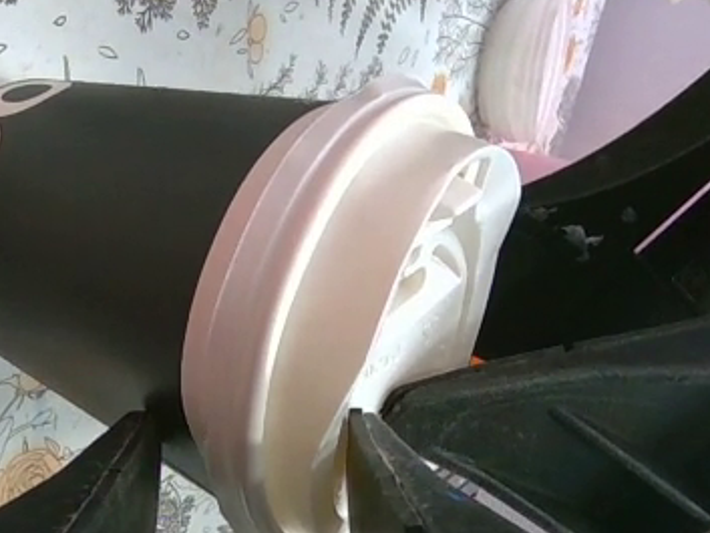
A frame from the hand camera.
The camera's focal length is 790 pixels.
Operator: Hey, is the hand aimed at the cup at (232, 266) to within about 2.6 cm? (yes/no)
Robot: No
